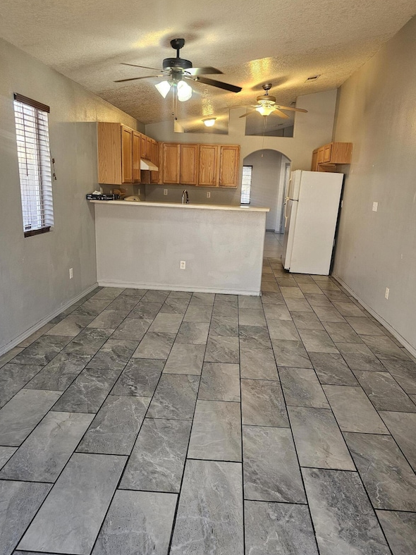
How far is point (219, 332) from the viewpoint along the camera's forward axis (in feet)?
11.9

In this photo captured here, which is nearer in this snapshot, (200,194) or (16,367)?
(16,367)

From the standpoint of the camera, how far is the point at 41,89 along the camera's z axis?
11.3 feet

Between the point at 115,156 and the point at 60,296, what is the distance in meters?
1.94

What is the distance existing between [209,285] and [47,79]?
2840 mm

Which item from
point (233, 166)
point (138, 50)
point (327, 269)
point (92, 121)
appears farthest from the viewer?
point (233, 166)

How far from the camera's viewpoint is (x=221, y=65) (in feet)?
14.4

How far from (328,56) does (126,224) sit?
329cm

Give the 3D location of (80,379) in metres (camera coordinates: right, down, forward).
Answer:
(-0.92, 0.73, 2.72)

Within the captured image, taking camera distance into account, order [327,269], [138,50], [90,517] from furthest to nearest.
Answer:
[327,269] > [138,50] > [90,517]

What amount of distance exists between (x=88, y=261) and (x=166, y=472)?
3.40 metres

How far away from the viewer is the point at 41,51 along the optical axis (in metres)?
3.21

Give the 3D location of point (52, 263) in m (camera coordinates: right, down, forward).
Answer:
(-1.58, -0.14, 3.86)

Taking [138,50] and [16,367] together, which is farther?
[138,50]

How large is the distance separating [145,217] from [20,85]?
80.3 inches

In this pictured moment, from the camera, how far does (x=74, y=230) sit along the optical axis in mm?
4326

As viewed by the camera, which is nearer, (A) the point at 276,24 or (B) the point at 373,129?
(A) the point at 276,24

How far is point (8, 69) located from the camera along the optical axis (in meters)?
2.97

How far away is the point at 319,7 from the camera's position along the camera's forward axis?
124 inches

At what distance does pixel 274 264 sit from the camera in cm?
699

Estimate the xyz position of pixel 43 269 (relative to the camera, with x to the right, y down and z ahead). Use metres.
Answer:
(-1.59, -0.08, 3.68)

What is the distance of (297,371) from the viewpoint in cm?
293

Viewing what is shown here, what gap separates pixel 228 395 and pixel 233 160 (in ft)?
18.9
